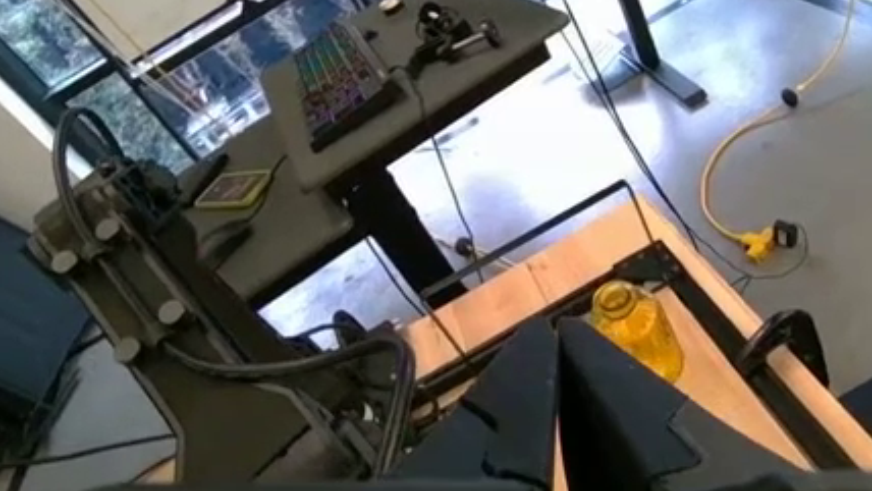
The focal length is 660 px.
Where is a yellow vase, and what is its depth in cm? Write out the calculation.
Position in the image: (628, 318)
Edge pixels: (596, 292), (683, 356)
Size in the image = √((683 − 596)² + (356 − 292)²) = 108 px
True size ≈ 9.1 cm
Depth = focal length × true size ÷ size in the image = 660 × 9.1 ÷ 108 = 55.6 cm
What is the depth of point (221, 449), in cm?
27.2
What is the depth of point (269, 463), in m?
0.267
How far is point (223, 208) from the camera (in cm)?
115.0
